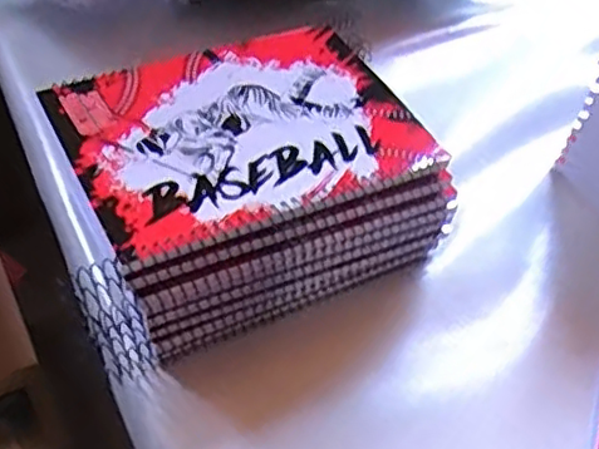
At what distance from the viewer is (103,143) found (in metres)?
0.41

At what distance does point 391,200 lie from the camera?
421 millimetres

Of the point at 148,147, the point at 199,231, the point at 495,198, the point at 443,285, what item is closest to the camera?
the point at 199,231

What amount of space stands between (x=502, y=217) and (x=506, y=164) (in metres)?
0.05

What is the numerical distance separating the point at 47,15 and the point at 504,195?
0.43m

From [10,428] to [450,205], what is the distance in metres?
0.71

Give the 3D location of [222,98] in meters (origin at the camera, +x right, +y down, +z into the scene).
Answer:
(-0.045, -0.075, 0.446)

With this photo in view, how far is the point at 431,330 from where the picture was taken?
447 millimetres

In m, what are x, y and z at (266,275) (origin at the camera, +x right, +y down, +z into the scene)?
(-0.018, 0.028, 0.410)

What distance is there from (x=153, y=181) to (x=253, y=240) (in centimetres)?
6.2

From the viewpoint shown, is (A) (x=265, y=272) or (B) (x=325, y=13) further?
(B) (x=325, y=13)

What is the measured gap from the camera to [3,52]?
2.049 ft

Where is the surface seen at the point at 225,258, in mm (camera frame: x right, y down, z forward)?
(-38, 18, 386)

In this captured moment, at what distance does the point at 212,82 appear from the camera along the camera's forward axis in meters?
0.46

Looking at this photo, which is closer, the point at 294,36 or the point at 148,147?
the point at 148,147

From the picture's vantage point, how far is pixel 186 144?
1.373 feet

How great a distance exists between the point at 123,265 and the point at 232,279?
63mm

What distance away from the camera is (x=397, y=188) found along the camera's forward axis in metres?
0.42

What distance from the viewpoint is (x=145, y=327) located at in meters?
0.40

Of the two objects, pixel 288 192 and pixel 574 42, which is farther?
pixel 574 42

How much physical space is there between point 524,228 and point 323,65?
183 mm

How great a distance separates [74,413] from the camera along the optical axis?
3.264 feet

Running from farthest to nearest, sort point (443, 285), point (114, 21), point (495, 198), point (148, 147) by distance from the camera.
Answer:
1. point (114, 21)
2. point (495, 198)
3. point (443, 285)
4. point (148, 147)
